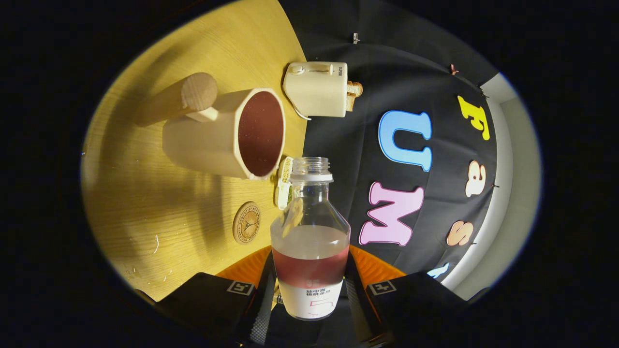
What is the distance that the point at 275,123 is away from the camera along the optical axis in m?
0.14

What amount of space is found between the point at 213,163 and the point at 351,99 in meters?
0.42

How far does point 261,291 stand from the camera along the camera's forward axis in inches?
2.62

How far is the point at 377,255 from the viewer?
27.48 inches

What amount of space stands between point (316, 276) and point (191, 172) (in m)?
0.18

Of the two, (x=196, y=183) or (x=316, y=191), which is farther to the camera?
(x=196, y=183)

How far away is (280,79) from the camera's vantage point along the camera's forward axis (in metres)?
0.32

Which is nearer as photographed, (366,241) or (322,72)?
(322,72)

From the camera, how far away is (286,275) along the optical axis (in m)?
0.10

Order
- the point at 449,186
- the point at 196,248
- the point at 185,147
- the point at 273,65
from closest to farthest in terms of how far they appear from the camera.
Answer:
the point at 185,147 → the point at 196,248 → the point at 273,65 → the point at 449,186

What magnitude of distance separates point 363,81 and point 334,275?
90.9 centimetres

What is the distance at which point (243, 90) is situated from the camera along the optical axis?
0.08 m

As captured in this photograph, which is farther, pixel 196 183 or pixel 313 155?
pixel 313 155

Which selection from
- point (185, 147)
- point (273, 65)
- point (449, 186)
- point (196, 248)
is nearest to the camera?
point (185, 147)

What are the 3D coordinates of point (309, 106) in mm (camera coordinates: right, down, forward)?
(-14, -242, 408)

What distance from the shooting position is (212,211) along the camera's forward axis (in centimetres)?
17.9

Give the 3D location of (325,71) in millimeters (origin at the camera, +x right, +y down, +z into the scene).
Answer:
(27, -289, 284)

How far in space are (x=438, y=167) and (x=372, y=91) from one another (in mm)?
567

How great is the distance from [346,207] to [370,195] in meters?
0.12

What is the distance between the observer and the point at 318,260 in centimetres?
9.3

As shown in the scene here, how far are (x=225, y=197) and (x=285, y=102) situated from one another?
32.5 centimetres

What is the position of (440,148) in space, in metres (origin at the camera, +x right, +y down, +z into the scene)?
(0.663, -0.194, 0.622)

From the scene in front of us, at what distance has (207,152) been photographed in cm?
8.2
